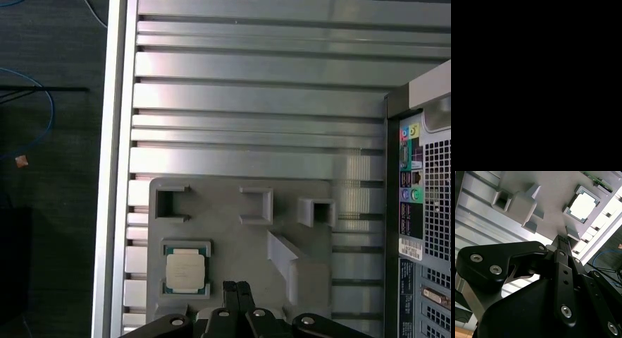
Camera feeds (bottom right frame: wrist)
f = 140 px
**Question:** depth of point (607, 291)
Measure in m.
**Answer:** Somewhere near 0.100 m.

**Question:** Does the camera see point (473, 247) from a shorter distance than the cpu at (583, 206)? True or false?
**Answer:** True

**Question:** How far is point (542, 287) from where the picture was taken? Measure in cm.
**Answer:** Roughly 8.3 cm.

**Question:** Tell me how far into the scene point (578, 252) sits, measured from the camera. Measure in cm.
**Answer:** Estimated at 36.7 cm.

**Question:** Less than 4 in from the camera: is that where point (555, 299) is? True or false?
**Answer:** True

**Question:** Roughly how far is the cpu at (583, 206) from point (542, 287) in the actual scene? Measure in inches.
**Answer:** Just about 9.7 in.

